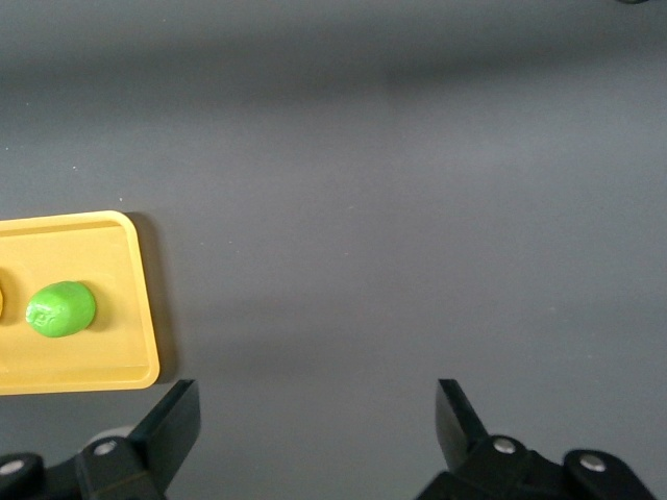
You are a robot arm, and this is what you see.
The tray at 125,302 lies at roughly 23.7 inches from the camera.
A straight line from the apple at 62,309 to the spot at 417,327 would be 19.2 inches long.
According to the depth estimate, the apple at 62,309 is 21.4 inches from the camera.
